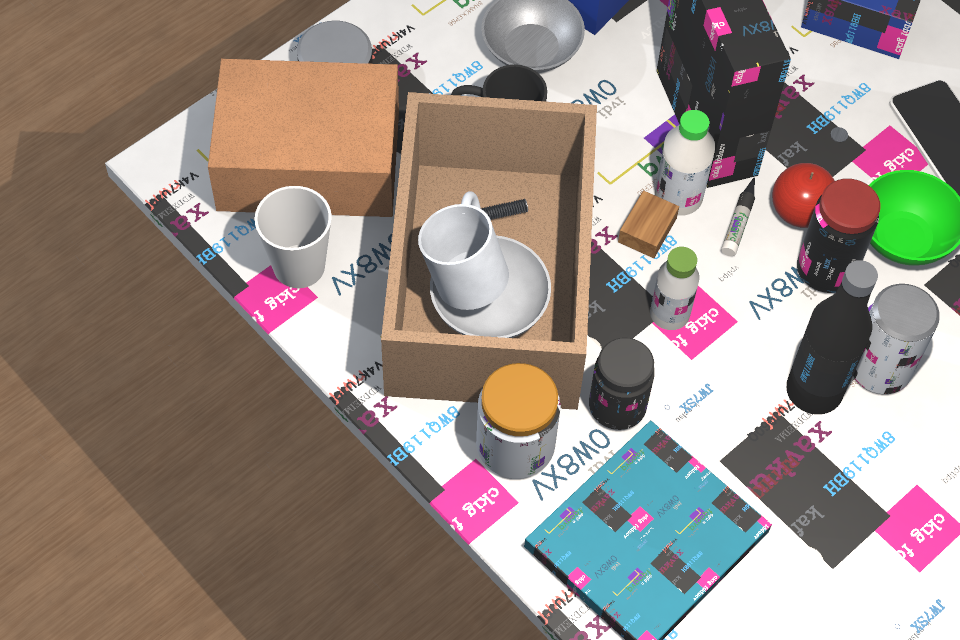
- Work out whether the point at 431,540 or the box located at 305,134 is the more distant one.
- The point at 431,540
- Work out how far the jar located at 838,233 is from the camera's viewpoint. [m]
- 1.79m
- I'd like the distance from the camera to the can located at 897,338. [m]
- 1.73m
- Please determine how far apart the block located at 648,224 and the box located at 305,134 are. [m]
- 0.38m
